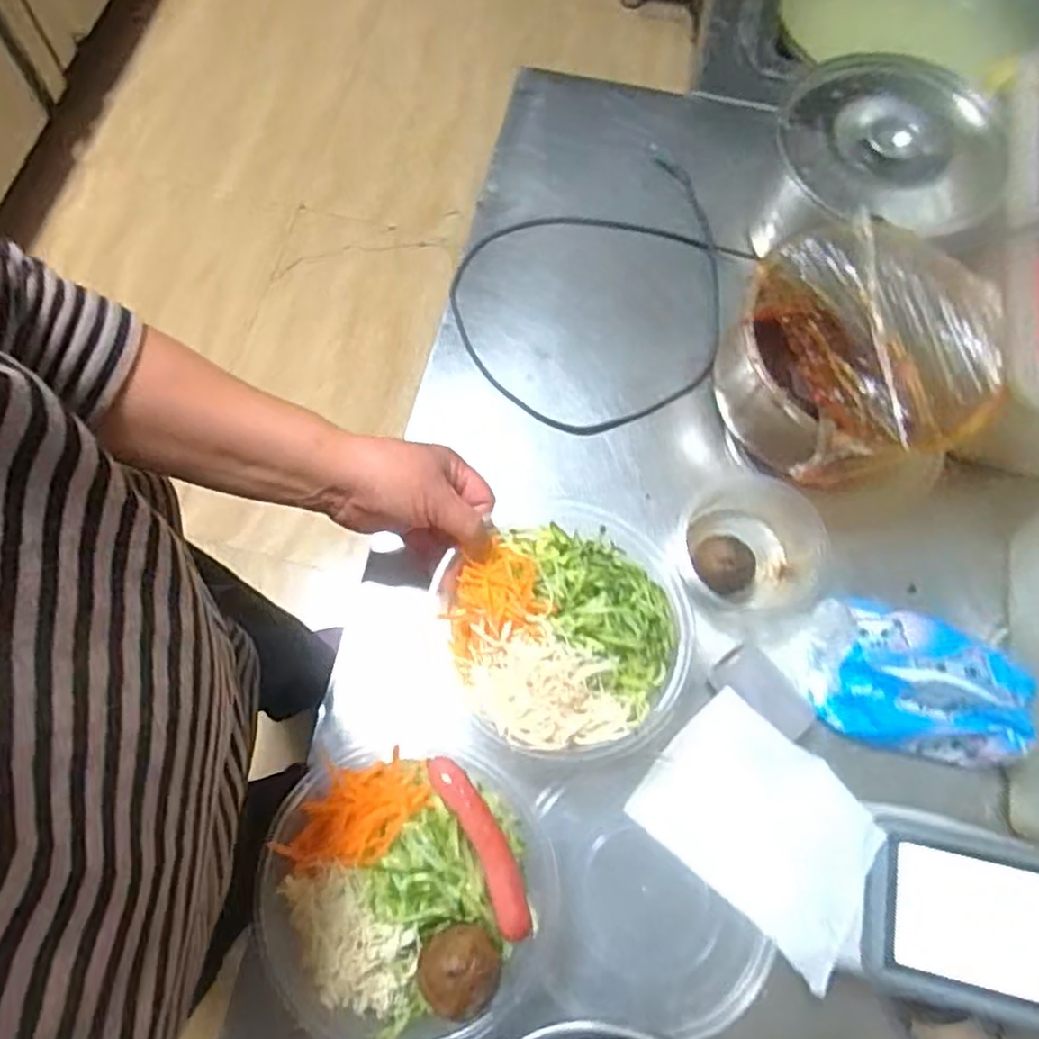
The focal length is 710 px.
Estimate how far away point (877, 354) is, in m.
0.472
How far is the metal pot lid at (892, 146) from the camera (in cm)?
53.0
